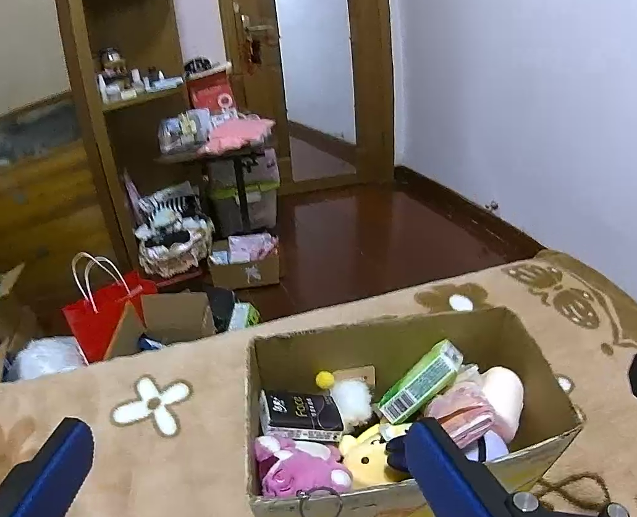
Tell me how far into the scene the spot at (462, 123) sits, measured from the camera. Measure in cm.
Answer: 170.1 centimeters from the camera.
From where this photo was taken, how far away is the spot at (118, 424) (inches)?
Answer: Estimated at 13.2 inches.
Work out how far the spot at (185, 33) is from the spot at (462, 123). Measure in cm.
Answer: It comes to 134.4 centimeters.
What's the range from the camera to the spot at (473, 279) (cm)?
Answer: It's 54.6 centimeters away.
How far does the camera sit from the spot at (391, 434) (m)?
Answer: I'd say 0.283 meters.
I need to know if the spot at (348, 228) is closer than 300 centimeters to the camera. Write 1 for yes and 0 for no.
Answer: 1
